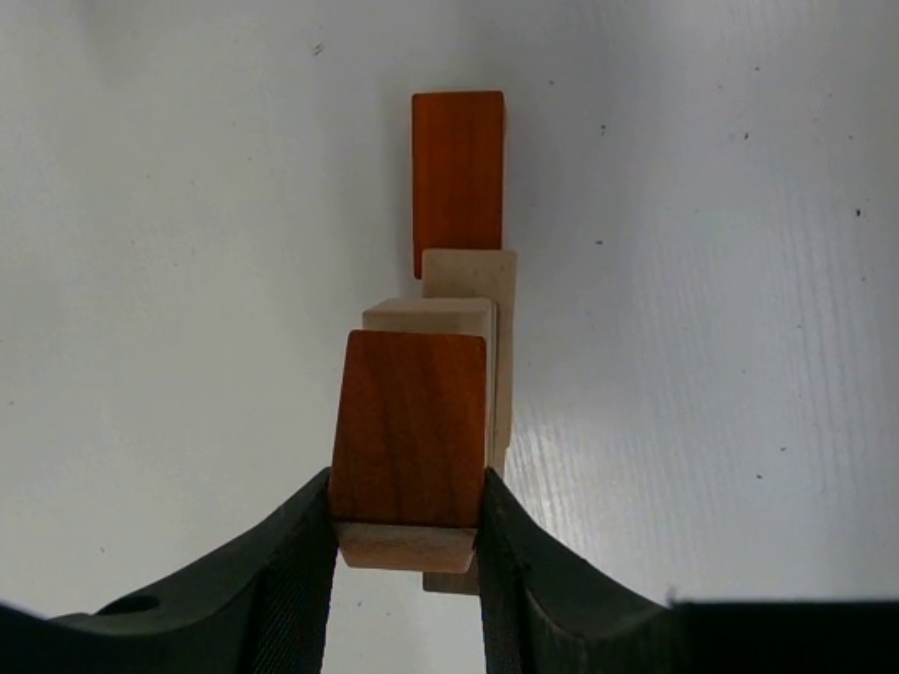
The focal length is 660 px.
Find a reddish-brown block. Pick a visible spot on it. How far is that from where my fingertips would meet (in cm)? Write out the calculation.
Where the fingertips would meet: pixel (406, 481), depth ≈ 14.9 cm
Reddish-brown block: pixel (408, 452), depth ≈ 13.0 cm
Forward = object depth − fingertip depth = 13.0 − 14.9 = -1.9 cm
Right of the fingertips ≈ 0.1 cm
Down from the fingertips ≈ -0.8 cm
Distance = √(forward² + right² + down²) = √((-1.9)² + 0.1² + (-0.8)²) = 2.1 cm
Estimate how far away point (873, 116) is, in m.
0.219
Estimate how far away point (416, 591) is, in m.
0.290
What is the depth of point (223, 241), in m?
0.261
